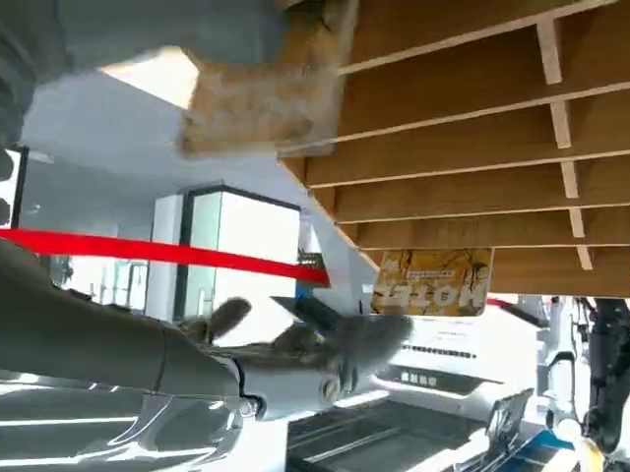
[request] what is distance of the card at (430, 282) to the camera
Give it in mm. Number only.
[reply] 195
